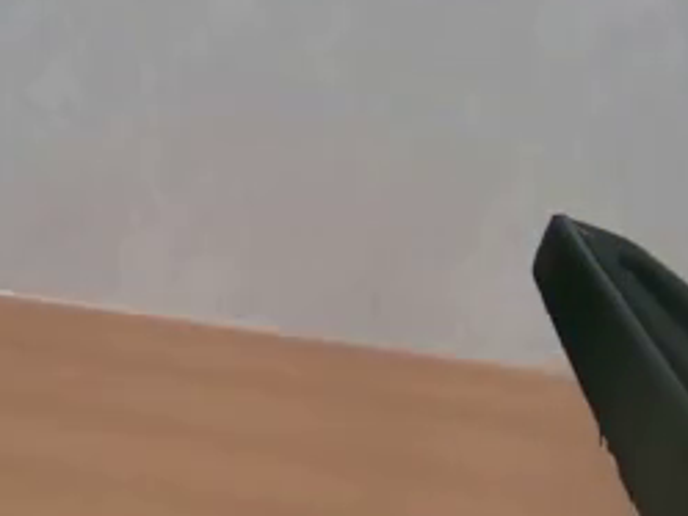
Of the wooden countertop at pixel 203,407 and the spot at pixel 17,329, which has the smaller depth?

wooden countertop at pixel 203,407

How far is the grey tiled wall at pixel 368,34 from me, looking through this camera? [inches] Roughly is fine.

35

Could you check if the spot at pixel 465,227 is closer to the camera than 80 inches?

yes

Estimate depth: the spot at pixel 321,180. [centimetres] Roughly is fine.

95

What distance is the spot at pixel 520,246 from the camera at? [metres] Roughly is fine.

0.92

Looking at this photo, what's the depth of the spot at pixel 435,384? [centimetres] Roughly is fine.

89

